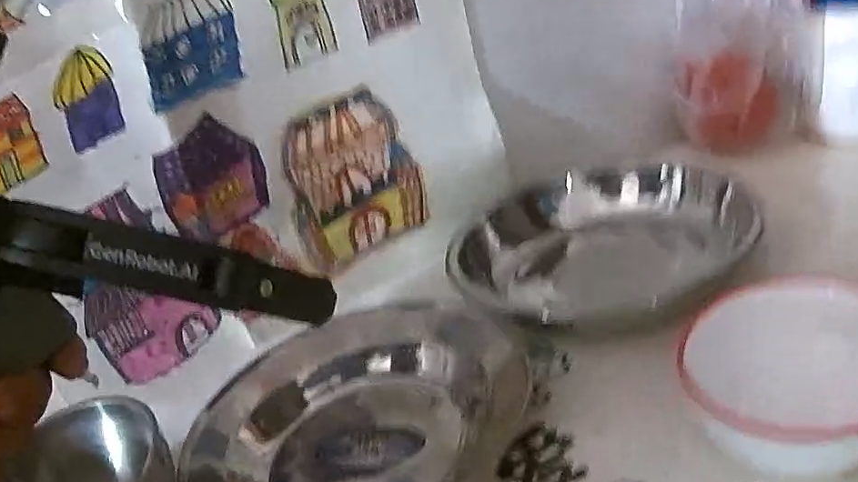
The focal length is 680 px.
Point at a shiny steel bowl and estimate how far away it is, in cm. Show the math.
Pixel: (590, 250)
Opposite edges: (447, 264), (760, 237)
Apparent size = sqrt((760 - 447)^2 + (264 - 237)^2) = 314 px
Real size: about 14.8 cm
Distance from the camera = focal length * real size / apparent size = 680 * 14.8 / 314 = 32.1 cm
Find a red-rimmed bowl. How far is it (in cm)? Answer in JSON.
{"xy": [792, 361], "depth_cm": 22.0}
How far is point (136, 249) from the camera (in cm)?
18.1
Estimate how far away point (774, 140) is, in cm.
42.2
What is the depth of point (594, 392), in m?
0.260
